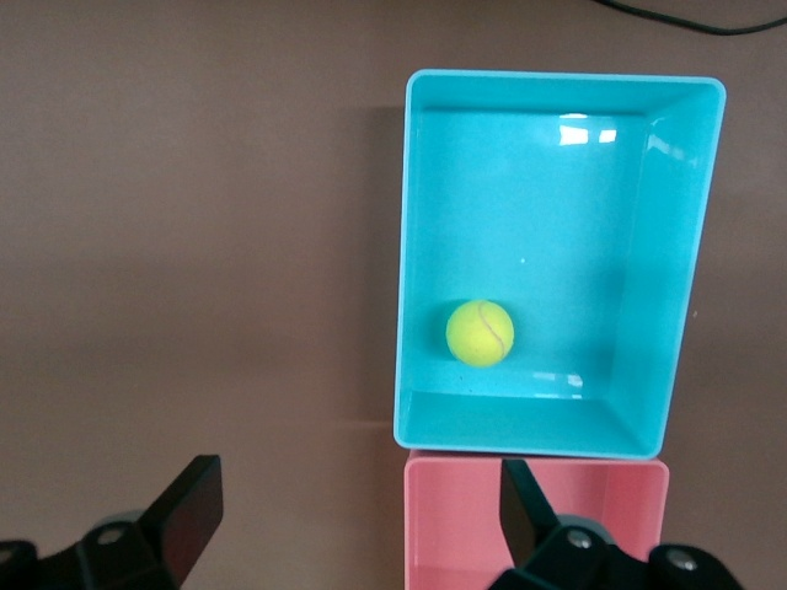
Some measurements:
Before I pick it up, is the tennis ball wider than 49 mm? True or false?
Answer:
True
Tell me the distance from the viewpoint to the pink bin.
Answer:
From where the picture was taken, the pink bin is about 561 mm away.
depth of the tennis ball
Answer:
The estimated depth of the tennis ball from the camera is 444 mm.
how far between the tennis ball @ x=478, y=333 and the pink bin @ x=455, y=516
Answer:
The pink bin lies at a distance from the tennis ball of about 254 mm.
